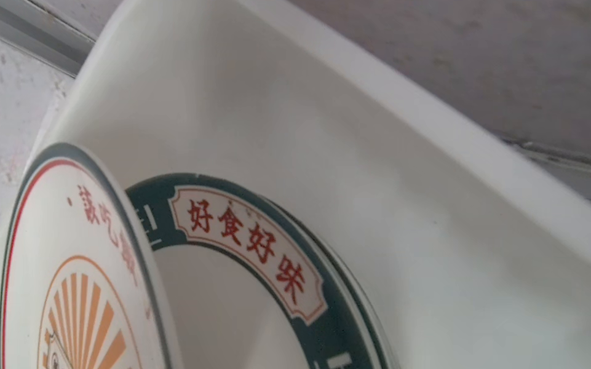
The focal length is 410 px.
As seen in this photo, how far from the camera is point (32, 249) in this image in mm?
160

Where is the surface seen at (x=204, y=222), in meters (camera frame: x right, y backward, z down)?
(-0.037, -0.161, 0.014)

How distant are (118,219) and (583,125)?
0.16m

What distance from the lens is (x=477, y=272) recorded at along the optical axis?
0.15 meters

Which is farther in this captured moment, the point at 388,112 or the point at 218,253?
the point at 218,253

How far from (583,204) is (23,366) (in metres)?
0.21

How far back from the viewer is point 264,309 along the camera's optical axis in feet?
0.47

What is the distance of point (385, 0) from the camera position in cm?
14.7

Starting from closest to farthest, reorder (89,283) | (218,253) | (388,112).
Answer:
(388,112)
(89,283)
(218,253)

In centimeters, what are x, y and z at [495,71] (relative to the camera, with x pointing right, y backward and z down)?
(6.2, -16.3, -3.3)

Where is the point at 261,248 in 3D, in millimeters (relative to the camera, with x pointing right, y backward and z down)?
(-13, -145, 21)

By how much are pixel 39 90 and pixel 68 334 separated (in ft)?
0.92

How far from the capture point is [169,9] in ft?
0.58

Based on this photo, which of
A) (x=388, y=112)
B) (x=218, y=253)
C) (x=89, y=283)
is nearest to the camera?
(x=388, y=112)

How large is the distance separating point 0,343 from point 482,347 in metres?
0.21

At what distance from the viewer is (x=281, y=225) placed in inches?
5.47

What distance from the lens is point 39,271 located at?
0.16 meters

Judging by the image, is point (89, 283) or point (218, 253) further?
point (218, 253)

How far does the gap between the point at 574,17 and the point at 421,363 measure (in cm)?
10.4

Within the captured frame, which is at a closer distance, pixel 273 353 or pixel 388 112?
pixel 388 112

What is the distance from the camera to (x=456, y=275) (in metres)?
0.16

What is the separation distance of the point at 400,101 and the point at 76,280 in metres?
0.12

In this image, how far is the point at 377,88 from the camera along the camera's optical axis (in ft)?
0.37
